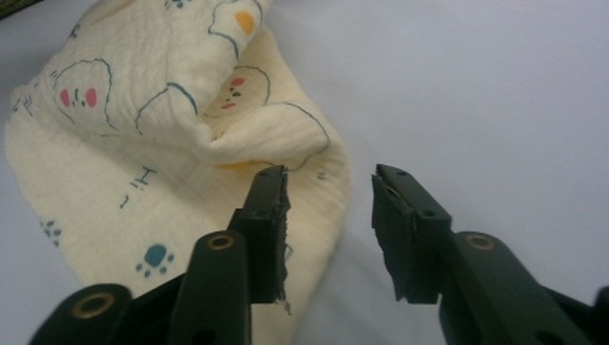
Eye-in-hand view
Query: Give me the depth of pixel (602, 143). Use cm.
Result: About 15 cm
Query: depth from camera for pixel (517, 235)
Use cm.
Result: About 13 cm
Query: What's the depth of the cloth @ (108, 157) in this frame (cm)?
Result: About 18 cm
